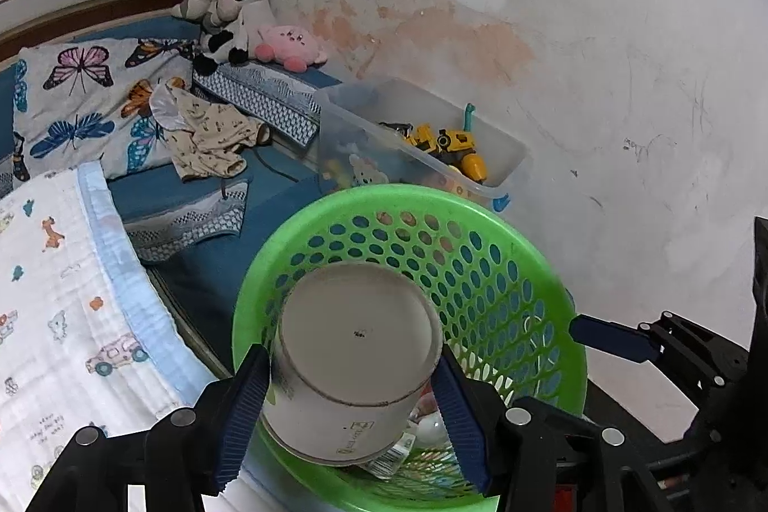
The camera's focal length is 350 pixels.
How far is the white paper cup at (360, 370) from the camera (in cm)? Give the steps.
True span ≈ 4.7 cm
Opposite edges: (276, 331), (418, 397)
Span in pixels = sqrt((418 - 276)^2 + (397 - 331)^2) = 157 px
Depth = focal length * true span / span in pixels = 350 * 4.7 / 157 = 10.5 cm
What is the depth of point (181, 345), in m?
0.214
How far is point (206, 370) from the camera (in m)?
0.207
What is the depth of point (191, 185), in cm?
77.4
